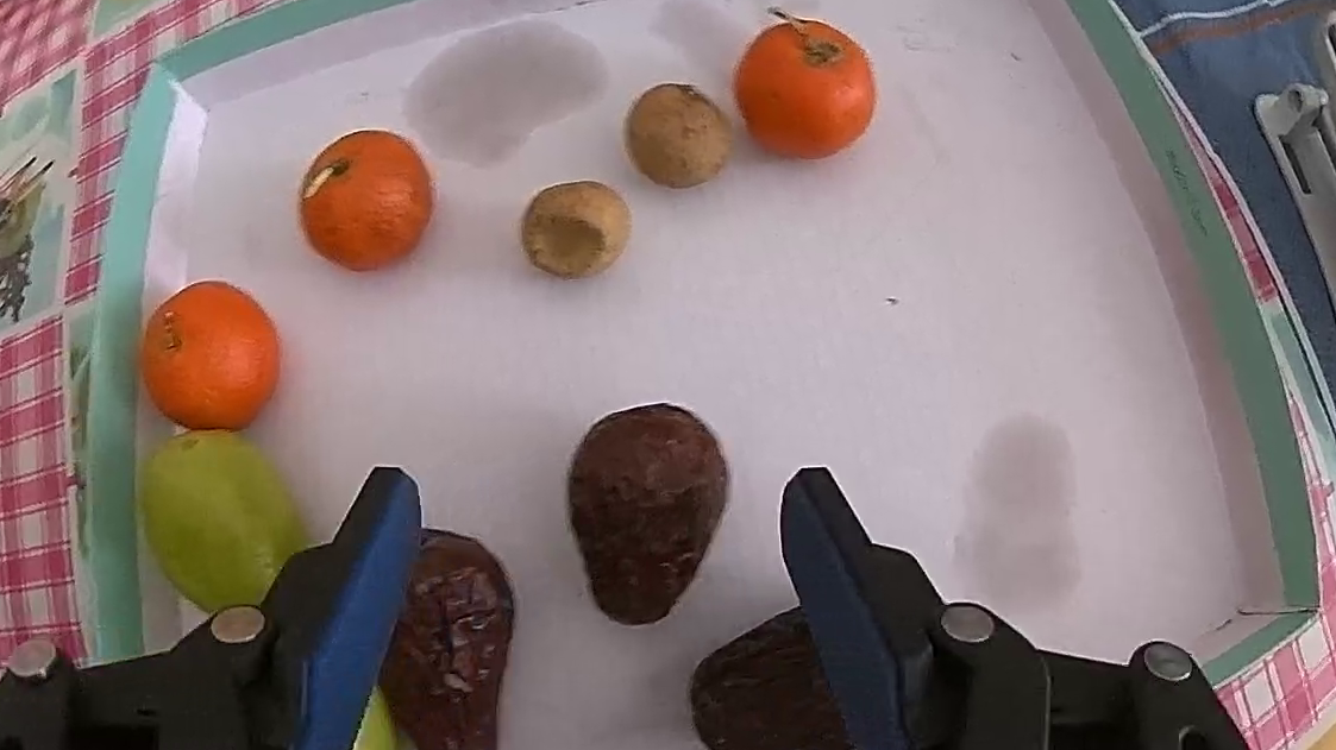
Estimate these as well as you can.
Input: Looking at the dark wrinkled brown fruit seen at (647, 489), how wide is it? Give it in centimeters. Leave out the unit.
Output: 2.9
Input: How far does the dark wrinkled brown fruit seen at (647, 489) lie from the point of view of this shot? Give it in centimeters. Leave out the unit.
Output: 13.2
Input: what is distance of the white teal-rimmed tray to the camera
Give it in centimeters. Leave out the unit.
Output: 16.4
